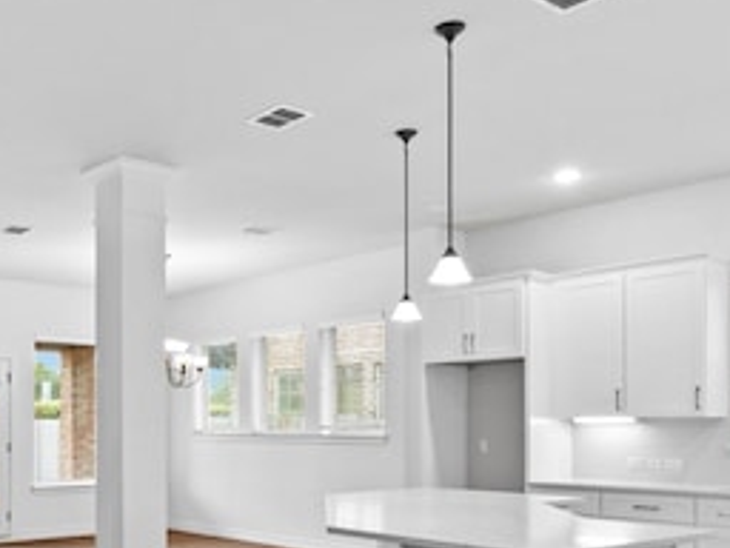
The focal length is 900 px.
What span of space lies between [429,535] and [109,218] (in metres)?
3.45

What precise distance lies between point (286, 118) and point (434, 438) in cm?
396

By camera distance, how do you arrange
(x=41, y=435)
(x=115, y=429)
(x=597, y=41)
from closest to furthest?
(x=597, y=41) < (x=115, y=429) < (x=41, y=435)

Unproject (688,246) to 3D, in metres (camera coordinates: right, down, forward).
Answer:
(2.22, -0.15, 7.14)

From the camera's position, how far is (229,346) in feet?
34.6

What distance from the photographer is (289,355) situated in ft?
32.4

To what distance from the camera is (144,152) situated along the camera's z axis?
5.64 m

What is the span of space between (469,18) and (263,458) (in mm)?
6633

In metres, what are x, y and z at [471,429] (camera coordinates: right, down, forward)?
(0.92, 1.43, 8.42)

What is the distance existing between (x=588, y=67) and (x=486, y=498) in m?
2.18

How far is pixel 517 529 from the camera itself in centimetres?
353

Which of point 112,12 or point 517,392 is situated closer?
point 112,12

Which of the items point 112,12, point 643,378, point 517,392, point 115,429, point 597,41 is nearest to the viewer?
point 112,12

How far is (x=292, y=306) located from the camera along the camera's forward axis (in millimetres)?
9809

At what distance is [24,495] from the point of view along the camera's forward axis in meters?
9.48

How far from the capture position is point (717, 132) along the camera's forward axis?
5972mm

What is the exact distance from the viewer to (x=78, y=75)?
4.36 meters

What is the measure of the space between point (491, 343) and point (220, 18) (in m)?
4.38

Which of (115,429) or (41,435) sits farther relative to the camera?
(41,435)

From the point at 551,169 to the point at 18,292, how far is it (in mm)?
6150

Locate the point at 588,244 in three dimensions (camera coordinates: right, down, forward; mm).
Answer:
(1673, -192, 7669)

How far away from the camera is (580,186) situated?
23.3 feet

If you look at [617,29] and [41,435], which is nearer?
[617,29]
